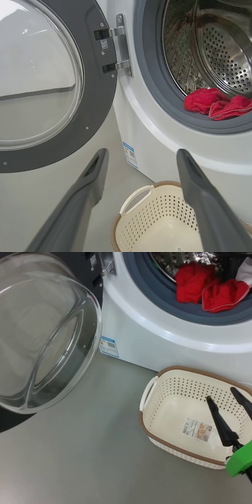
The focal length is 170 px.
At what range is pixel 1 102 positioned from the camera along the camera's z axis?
358 mm

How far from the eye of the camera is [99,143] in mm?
866

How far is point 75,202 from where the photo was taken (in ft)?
0.219

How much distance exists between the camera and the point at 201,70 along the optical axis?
635mm

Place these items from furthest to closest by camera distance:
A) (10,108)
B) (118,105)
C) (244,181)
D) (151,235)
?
(118,105), (151,235), (10,108), (244,181)

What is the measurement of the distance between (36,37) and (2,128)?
0.204 meters

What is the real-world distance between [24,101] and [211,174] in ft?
1.415

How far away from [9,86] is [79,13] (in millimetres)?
204

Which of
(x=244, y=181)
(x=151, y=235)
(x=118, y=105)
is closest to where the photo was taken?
(x=244, y=181)

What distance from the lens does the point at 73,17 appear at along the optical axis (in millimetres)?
341

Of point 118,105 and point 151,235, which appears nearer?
point 151,235

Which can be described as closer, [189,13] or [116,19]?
[116,19]

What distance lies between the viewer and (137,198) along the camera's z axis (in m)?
0.464

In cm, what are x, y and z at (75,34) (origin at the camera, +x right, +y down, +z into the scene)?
(-10.5, -18.9, 35.5)

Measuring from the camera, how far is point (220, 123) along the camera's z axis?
0.315 meters

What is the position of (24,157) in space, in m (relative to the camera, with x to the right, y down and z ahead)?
(-0.241, 0.074, 0.412)

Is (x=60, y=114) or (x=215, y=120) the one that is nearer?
(x=215, y=120)

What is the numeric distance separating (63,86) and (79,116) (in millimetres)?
79

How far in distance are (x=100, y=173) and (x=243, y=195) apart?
1.155 feet

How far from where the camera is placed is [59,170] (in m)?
0.754

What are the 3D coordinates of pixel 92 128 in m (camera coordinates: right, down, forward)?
(-0.091, 0.007, 0.462)

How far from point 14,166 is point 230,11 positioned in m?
0.731

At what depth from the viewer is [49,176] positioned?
737mm
